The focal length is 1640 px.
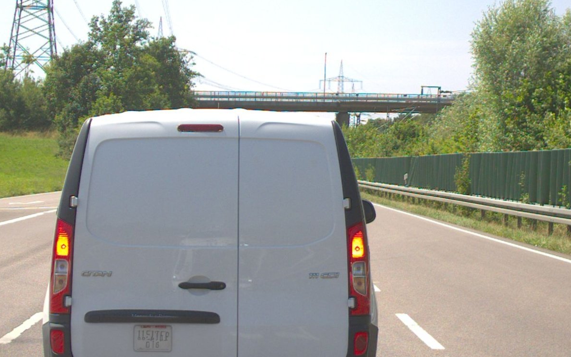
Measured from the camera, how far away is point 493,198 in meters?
43.7

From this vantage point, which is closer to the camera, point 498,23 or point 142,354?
point 142,354

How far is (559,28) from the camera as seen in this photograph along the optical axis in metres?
54.9

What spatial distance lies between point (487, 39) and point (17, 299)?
135 ft

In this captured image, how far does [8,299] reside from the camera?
17852mm

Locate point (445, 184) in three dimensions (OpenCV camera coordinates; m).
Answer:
(5.61, 0.20, 57.65)

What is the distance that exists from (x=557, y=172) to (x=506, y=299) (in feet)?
59.6

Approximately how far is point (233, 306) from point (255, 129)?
2.96ft

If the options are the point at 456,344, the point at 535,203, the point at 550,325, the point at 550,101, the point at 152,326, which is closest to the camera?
the point at 152,326

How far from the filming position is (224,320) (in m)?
8.21

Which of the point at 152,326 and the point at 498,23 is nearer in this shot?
the point at 152,326

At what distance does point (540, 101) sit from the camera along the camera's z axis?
53.6m

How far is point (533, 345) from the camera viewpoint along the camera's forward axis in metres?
13.8

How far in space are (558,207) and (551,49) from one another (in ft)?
65.6

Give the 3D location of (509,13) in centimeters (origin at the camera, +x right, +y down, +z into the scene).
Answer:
(767, -562, 5643)

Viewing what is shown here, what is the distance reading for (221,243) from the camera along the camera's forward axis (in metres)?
8.23

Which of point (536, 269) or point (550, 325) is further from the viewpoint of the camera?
point (536, 269)

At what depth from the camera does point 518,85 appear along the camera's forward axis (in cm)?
5452

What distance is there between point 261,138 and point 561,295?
465 inches

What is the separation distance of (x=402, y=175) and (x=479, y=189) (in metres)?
26.8

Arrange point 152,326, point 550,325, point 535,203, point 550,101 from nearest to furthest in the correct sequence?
point 152,326 < point 550,325 < point 535,203 < point 550,101

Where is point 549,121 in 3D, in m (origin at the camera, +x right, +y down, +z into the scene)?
(8.41, -1.80, 52.39)

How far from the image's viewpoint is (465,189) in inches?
2048
